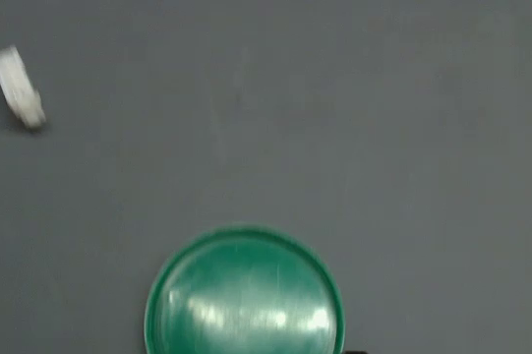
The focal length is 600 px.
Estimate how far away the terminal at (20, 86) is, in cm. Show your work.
Real size ~ 1.3 cm
Edges: (3, 94), (31, 83)
Apparent size = sqrt((31 - 3)**2 + (94 - 83)**2) = 30 px
Depth = focal length * real size / apparent size = 600 * 1.3 / 30 = 26.0 cm
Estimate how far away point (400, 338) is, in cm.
27.5
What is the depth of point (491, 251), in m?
0.294
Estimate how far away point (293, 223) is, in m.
0.287
